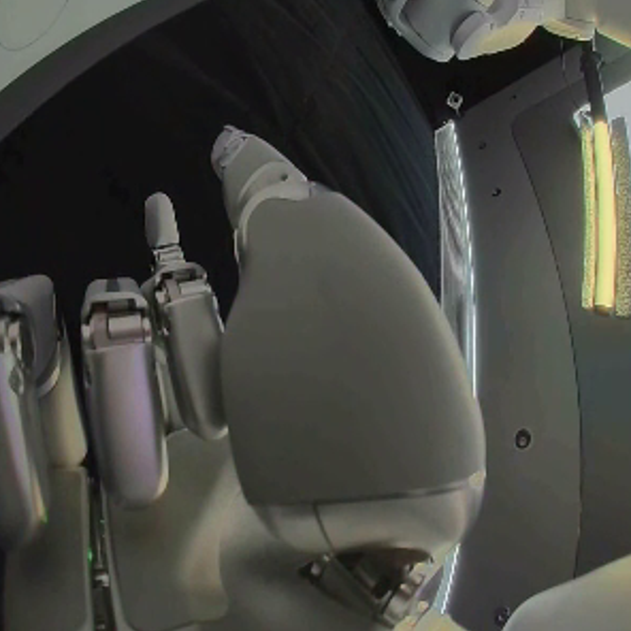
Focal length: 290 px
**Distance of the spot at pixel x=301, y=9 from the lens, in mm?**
1087

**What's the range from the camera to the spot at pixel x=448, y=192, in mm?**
2279

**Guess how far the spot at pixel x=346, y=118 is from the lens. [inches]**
48.5

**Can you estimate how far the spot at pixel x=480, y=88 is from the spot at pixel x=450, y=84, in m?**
0.334

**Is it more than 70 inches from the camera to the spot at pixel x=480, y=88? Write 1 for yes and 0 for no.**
1

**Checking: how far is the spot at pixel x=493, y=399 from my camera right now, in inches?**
56.1

